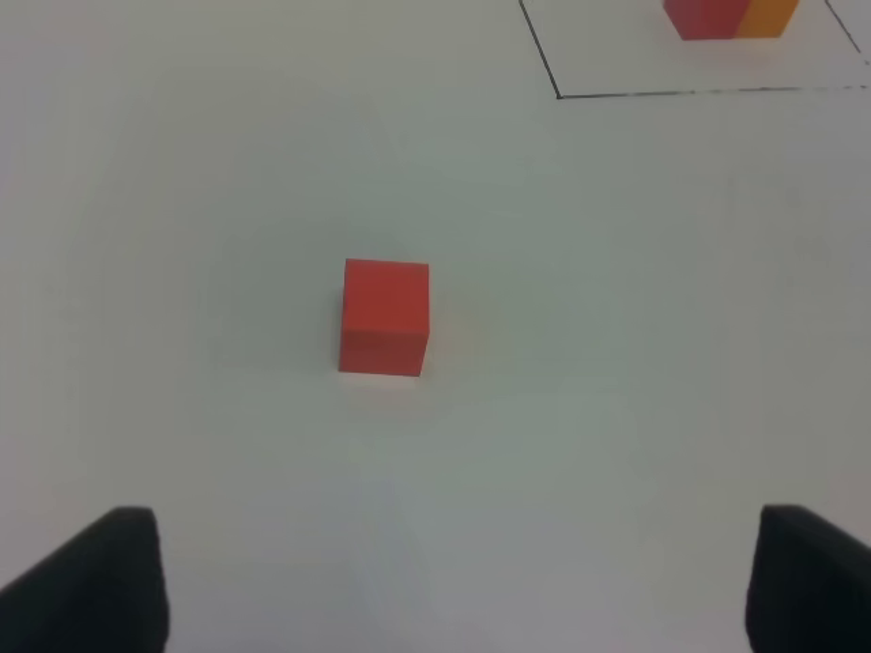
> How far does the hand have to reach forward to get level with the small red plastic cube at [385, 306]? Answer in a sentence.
The fingertips would draw level with the small red plastic cube at [385, 306] after a forward move of 0.247 m.
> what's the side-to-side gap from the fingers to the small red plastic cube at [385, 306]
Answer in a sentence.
Seen from the wrist camera, the small red plastic cube at [385, 306] is offset from the fingertips by 0.028 m left.
